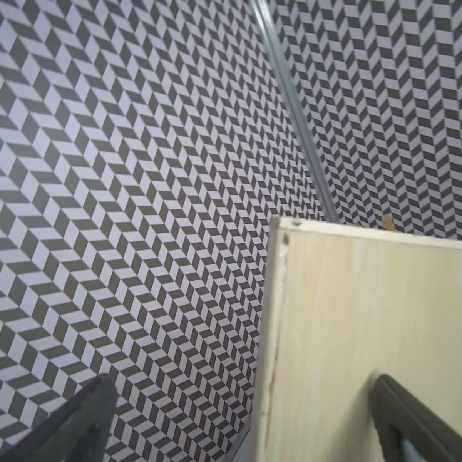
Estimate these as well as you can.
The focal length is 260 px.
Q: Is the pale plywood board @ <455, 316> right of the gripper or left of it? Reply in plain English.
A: Hmm, right.
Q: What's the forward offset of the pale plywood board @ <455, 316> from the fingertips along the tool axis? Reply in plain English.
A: 1.4 cm in the pointing direction.
